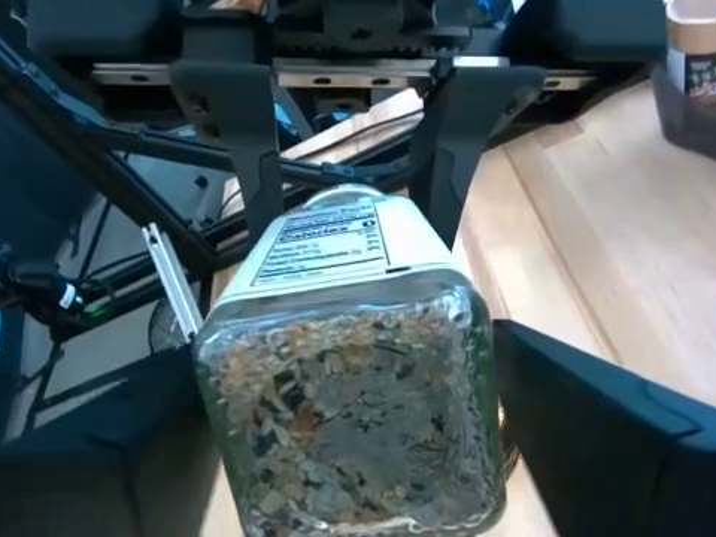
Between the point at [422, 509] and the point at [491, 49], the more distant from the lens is the point at [491, 49].
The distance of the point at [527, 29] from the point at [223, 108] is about 10.1 centimetres.
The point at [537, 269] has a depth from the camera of 41.2 centimetres.
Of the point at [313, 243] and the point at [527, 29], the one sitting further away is the point at [527, 29].
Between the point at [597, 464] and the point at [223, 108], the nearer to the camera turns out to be the point at [597, 464].
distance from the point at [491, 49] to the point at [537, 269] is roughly 27.8 centimetres
